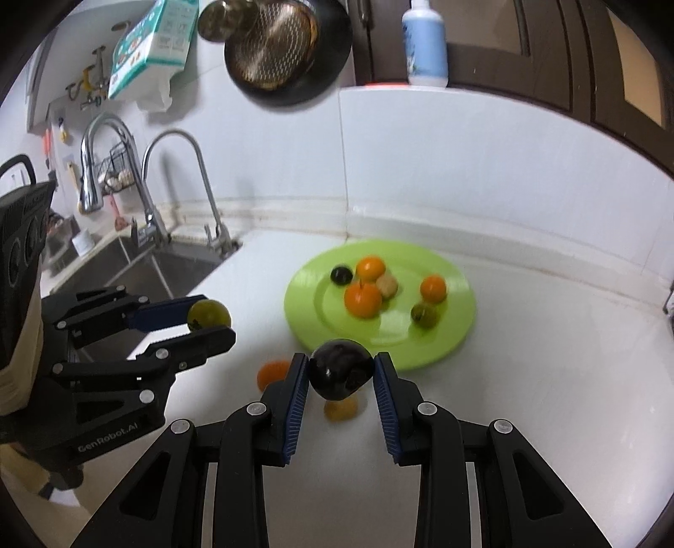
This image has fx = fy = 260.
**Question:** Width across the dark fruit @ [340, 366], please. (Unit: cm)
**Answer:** 2.8 cm

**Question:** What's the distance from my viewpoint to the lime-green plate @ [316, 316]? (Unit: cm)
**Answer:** 28.1 cm

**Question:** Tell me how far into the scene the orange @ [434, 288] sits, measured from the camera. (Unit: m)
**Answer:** 0.277 m

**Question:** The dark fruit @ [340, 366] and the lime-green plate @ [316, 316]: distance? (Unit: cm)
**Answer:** 17.7 cm

